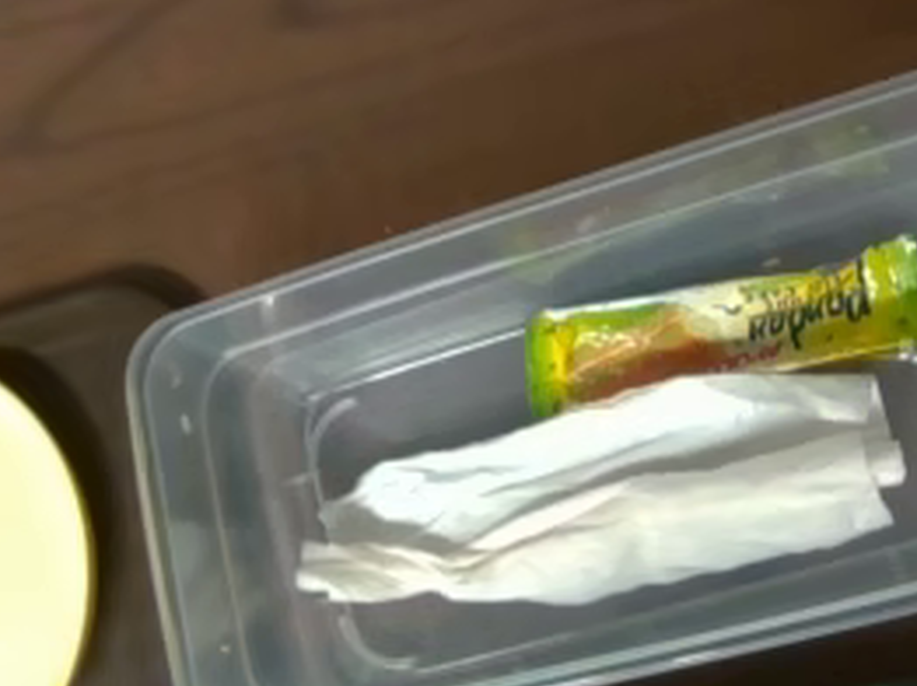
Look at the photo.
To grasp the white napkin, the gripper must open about 0.06 meters.
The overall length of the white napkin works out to 0.19 meters.
